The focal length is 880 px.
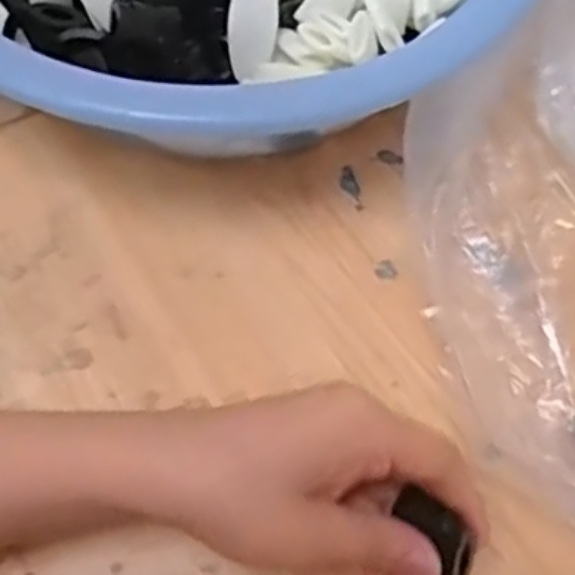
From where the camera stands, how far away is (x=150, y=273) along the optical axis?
44.2 centimetres

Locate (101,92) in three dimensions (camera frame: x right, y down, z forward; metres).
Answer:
(-0.075, -0.080, 0.358)

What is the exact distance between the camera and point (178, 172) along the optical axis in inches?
18.46

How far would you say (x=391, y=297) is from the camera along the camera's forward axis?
0.447 metres

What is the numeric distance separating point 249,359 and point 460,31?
180 mm

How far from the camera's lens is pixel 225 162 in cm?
47.0

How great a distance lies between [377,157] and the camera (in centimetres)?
48.3

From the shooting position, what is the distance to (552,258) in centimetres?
43.3

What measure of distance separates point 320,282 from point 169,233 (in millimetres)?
81

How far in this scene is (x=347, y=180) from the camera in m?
0.475

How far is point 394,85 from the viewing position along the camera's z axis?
0.368 m

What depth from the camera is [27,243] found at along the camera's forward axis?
0.449 m

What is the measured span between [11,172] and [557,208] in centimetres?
28.3

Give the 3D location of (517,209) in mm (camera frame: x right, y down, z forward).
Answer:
(117, -40, 444)

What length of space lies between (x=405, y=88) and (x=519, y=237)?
0.110 m

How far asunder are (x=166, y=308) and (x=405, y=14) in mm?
193

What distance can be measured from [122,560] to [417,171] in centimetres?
21.3

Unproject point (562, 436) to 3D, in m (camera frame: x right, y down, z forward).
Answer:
(0.127, 0.068, 0.408)
